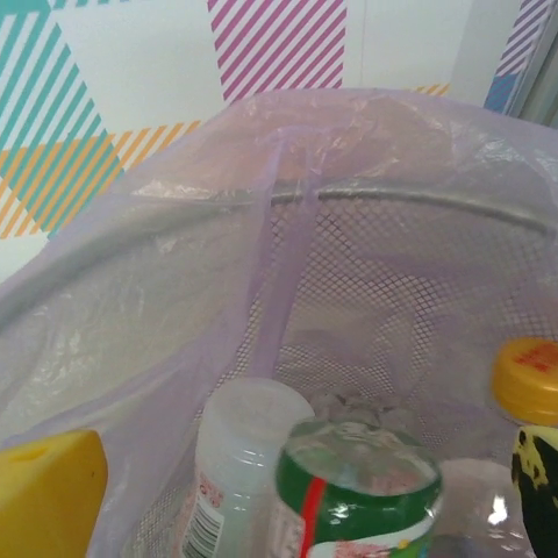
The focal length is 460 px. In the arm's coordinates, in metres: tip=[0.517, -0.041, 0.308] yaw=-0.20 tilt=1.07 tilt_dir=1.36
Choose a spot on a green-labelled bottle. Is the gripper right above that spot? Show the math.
Green-labelled bottle: at (358, 494)
Spot straight below the gripper: (304, 509)
Gap right in the image ≈ 0.019 m
Gap up in the image ≈ 0.004 m
Image right, in the arm's axes = (cos(yaw), sin(yaw)) = (cos(-0.20), sin(-0.20)) = (0.980, -0.199)
Image up, in the arm's axes = (-sin(yaw), cos(yaw)) = (0.199, 0.980)
Move = gap right * image right + gap up * image up = 0.019 * (0.980, -0.199) + 0.004 * (0.199, 0.980) = (0.019, 0.000) m
New position = tip + move = (0.517, -0.041) + (0.019, 0.000) = (0.536, -0.041) m
Length of the move = sqrt(0.019^2 + 0.000^2) = 0.019 m
Lined up (within 0.02 m)? 0.019 < 0.02, so yes
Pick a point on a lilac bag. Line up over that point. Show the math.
Lilac bag: at (283, 198)
Spot straight below the gripper: (304, 509)
Gap right in the image ≈ -0.005 m
Gap up in the image ≈ 0.072 m
Image right, in the arm's axes = (cos(yaw), sin(yaw)) = (cos(-0.20), sin(-0.20)) = (0.980, -0.199)
Image up, in the arm's axes = (-sin(yaw), cos(yaw)) = (0.199, 0.980)
Move = gap right * image right + gap up * image up = -0.005 * (0.980, -0.199) + 0.072 * (0.199, 0.980) = (0.009, 0.072) m
New position = tip + move = (0.517, -0.041) + (0.009, 0.072) = (0.526, 0.031) m
Length of the move = sqrt(0.009^2 + 0.072^2) = 0.073 m
Lined up to begin with (within 0.02 m)? 0.073 >= 0.02, so no
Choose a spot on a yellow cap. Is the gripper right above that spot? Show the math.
Yellow cap: at (542, 380)
Spot straight below the gripper: (304, 509)
Gap right in the image ≈ 0.074 m
Gap up in the image ≈ 0.030 m
Image right, in the arm's axes = (cos(yaw), sin(yaw)) = (cos(-0.20), sin(-0.20)) = (0.980, -0.199)
Image up, in the arm's axes = (-sin(yaw), cos(yaw)) = (0.199, 0.980)
Move = gap right * image right + gap up * image up = 0.074 * (0.980, -0.199) + 0.030 * (0.199, 0.980) = (0.078, 0.015) m
New position = tip + move = (0.517, -0.041) + (0.078, 0.015) = (0.595, -0.026) m
Length of the move = sqrt(0.078^2 + 0.015^2) = 0.079 m
Lined up (within 0.02 m)? 0.079 >= 0.02, so no
